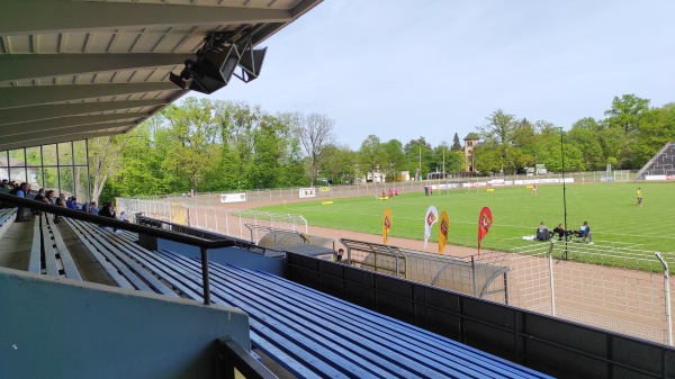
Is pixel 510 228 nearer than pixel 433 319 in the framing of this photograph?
No

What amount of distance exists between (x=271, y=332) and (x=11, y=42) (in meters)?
9.85

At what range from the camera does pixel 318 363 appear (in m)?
4.69

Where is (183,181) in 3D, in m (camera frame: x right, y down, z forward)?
(-24.24, -1.24, 71.69)

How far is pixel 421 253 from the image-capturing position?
37.6ft

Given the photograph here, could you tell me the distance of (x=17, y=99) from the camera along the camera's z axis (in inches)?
563

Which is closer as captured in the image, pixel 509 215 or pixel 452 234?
pixel 452 234

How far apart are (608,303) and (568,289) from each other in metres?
1.47

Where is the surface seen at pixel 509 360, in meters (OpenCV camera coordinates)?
(2.65, 2.64, 7.02)

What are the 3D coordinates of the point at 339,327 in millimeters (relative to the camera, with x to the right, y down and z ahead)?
(24, 1981, 6500)

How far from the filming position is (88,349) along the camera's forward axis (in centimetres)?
272

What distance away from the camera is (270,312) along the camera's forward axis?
673 centimetres

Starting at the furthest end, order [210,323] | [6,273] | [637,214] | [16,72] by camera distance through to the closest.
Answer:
1. [637,214]
2. [16,72]
3. [210,323]
4. [6,273]

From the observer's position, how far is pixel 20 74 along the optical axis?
1122 centimetres

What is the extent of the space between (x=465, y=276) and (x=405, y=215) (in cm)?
3008

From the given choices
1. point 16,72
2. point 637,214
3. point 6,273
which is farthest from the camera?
point 637,214

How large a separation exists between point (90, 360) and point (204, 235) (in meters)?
12.8

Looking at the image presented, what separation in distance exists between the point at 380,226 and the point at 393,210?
38.8ft

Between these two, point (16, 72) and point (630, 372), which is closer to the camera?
point (630, 372)

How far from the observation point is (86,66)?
12.1m

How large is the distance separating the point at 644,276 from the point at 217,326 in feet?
56.5

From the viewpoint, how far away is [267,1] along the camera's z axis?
10.1 m

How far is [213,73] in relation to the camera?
42.6ft
